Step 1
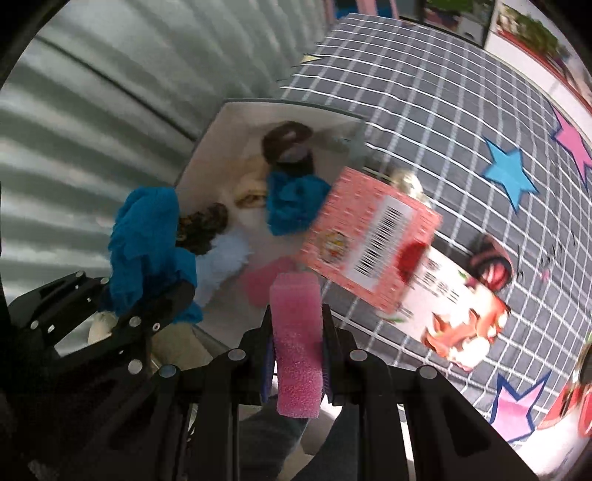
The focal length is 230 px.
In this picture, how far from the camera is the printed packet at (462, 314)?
7.2 in
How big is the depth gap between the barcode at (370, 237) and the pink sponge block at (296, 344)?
1.8 in
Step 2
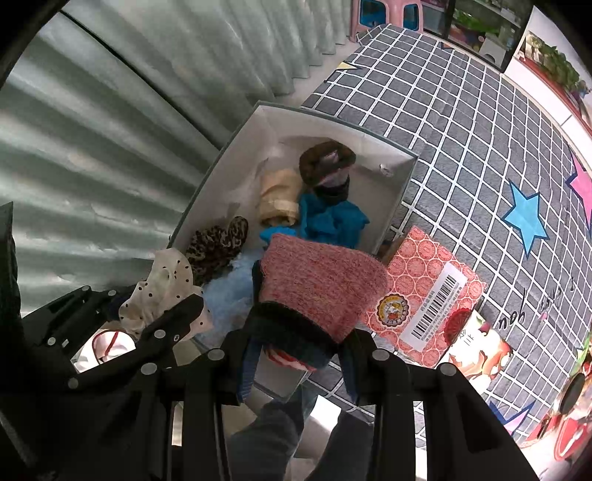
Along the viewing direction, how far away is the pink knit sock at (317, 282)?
3.5 in
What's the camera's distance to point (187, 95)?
21.1 in
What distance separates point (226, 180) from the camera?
10.6 in
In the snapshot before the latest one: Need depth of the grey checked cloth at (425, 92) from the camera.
10.7 in
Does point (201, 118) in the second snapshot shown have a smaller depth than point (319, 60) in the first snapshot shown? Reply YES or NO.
NO
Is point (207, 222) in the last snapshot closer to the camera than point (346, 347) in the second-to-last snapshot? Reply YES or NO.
NO
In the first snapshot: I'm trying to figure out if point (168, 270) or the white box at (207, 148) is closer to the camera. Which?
Point (168, 270)
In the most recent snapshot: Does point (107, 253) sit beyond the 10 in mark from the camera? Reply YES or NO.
YES
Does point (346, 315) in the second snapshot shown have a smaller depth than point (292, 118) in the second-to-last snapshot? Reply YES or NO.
YES
